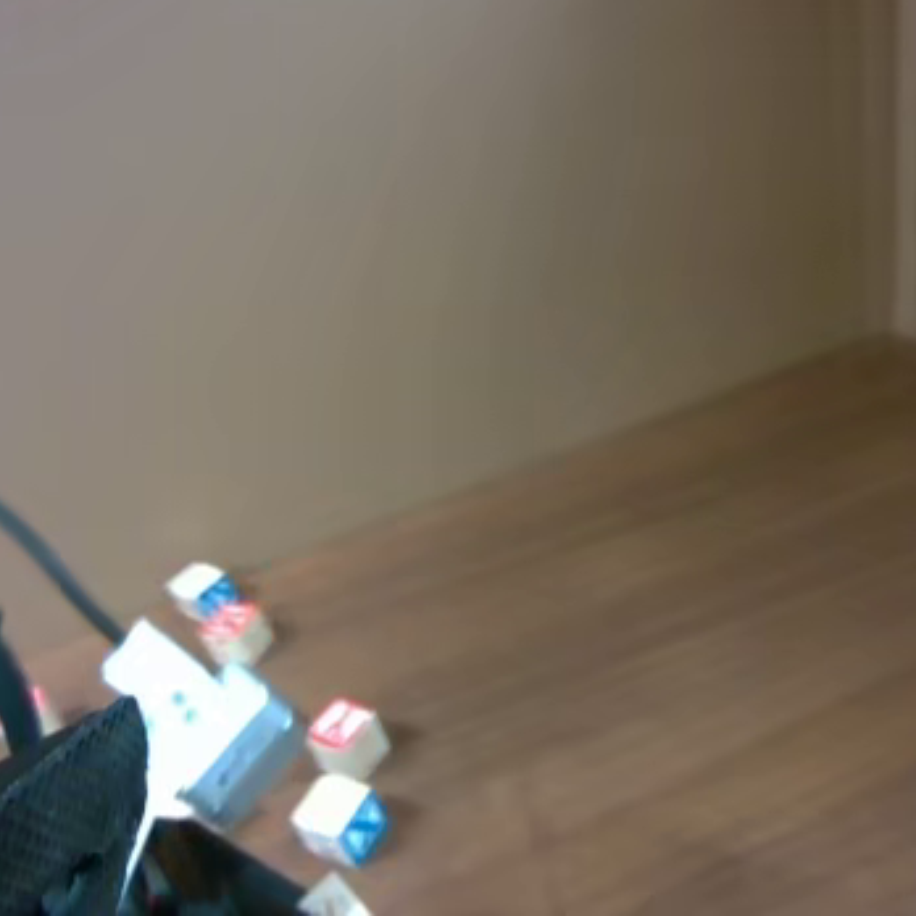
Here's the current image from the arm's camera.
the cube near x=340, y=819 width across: 4.3 centimeters
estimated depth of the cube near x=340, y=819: 42.8 centimeters
